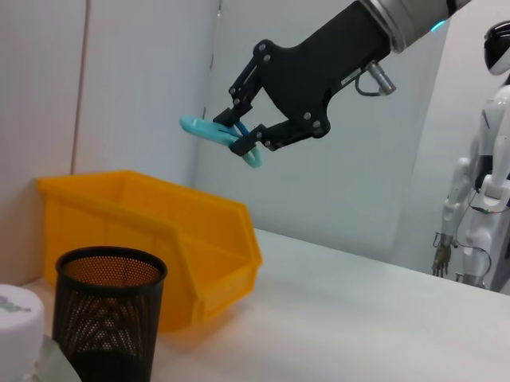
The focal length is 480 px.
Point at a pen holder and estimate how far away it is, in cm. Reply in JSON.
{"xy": [110, 310], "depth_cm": 34.3}
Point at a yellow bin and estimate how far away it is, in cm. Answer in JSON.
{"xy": [151, 238], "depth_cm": 46.2}
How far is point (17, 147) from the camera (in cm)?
48.3
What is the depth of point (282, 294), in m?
0.64
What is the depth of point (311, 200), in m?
0.90
